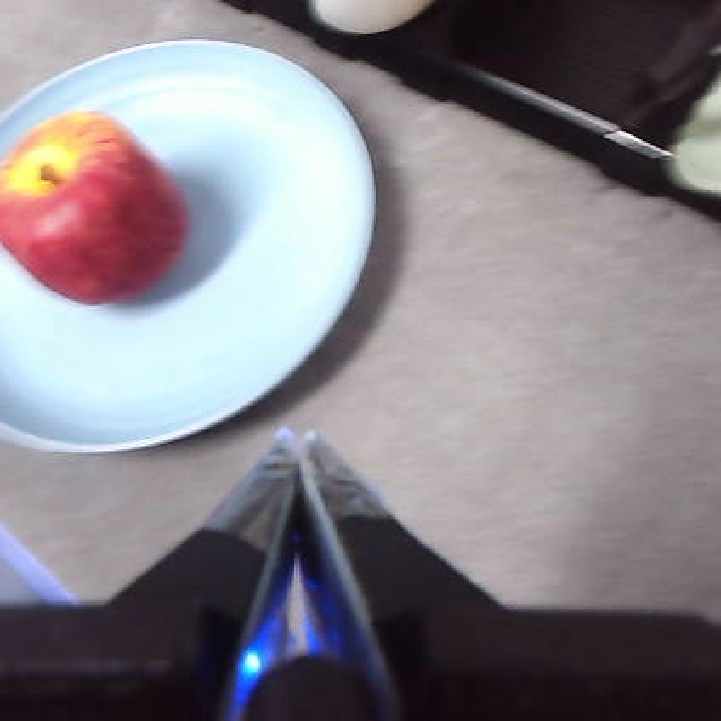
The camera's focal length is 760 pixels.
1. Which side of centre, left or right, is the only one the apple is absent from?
right
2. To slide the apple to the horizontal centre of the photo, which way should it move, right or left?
right
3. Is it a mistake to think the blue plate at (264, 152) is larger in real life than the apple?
no
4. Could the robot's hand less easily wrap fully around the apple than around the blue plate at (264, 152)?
no
